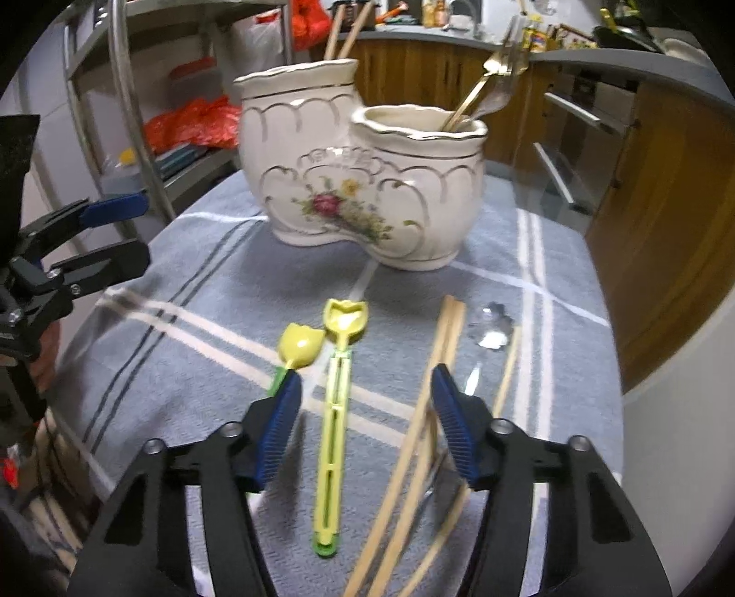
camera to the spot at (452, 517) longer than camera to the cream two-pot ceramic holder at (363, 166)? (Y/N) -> N.
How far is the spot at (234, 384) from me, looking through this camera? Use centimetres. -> 13.9
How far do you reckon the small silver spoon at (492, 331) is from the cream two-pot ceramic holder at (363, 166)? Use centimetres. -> 11.9
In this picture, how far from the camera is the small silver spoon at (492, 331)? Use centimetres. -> 15.3
